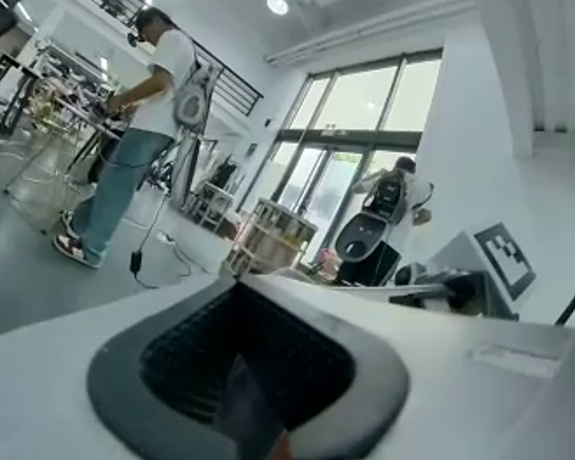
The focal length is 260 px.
- closer to camera: the person located at [131, 168] or point [25, 72]?
- The person located at [131, 168].
